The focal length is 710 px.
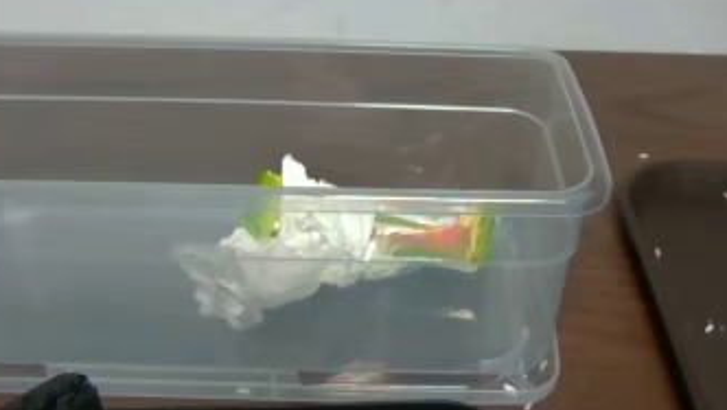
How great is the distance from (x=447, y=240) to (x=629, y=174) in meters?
0.233

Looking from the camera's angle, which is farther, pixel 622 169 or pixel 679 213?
pixel 622 169

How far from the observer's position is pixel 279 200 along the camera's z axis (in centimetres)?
24.8

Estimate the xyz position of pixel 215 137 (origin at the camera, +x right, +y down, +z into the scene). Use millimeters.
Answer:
(-79, -37, 392)

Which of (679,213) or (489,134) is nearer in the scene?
(489,134)

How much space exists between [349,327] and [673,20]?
443 mm

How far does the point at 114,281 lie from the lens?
0.286 meters

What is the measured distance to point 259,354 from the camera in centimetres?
30.5

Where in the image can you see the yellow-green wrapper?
(430, 231)

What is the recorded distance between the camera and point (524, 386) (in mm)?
303

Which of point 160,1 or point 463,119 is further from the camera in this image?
point 160,1

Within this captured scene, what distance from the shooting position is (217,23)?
60.8 centimetres

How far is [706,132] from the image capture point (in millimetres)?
478

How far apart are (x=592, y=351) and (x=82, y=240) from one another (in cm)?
22.1

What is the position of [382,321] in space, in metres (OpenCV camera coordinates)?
(0.008, 0.046, 0.288)

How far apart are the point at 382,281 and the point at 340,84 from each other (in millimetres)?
129

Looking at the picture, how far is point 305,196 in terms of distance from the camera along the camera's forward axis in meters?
0.246

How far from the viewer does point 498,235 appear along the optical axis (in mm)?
249
